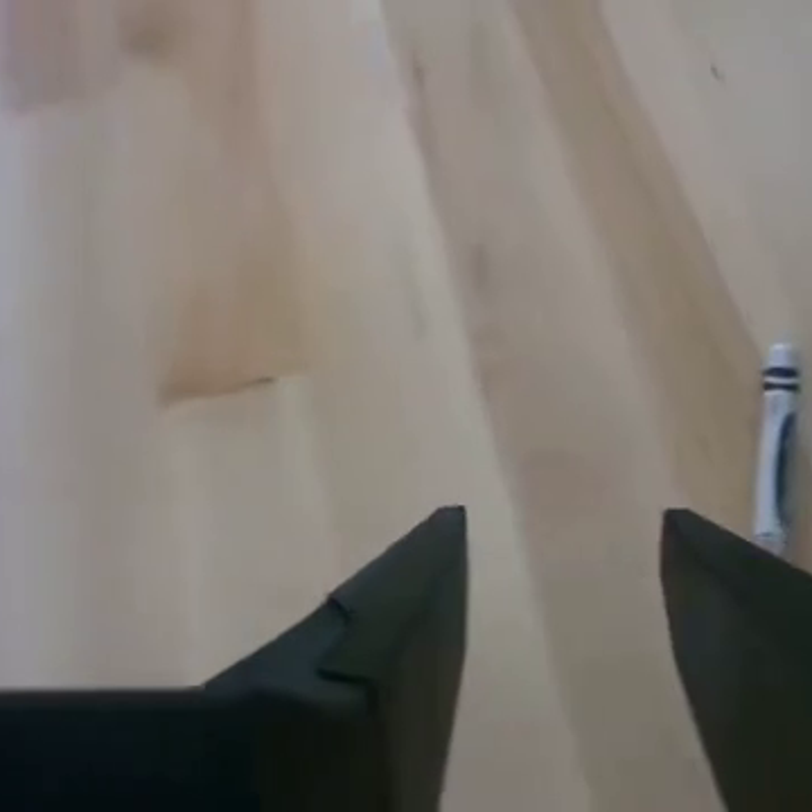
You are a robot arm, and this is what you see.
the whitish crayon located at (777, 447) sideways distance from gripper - right 6 centimeters
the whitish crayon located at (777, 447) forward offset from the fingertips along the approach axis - 7 centimeters
